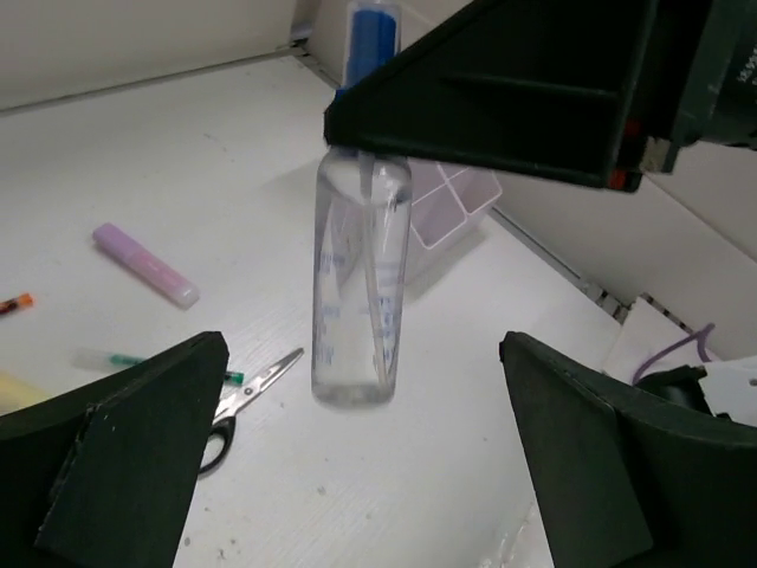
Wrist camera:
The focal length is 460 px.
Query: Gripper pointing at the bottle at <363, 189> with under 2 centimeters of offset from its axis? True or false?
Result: false
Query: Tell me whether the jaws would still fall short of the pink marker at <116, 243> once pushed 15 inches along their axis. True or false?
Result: false
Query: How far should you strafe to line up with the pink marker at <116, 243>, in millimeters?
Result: left 253 millimeters
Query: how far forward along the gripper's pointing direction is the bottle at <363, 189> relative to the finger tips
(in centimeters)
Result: ~3.3 centimeters
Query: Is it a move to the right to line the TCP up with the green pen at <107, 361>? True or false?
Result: false
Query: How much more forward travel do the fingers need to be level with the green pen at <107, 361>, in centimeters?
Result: ~12.2 centimeters
